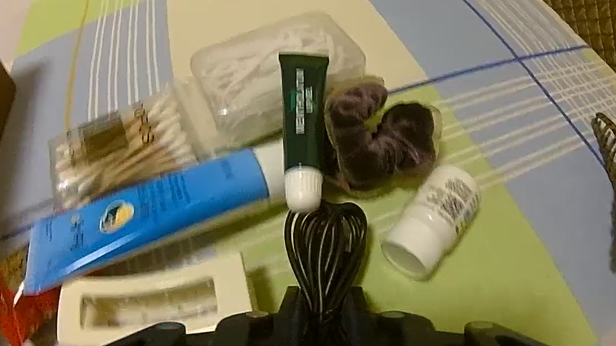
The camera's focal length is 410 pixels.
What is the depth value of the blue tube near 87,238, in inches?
Approximately 5.9 inches.
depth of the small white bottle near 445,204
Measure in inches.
6.2 inches, roughly.
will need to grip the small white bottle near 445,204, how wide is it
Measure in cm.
About 2.5 centimeters.
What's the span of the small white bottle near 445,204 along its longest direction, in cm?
Somewhere around 5.0 centimeters.
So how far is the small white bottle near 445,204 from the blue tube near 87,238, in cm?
~14.9 centimeters
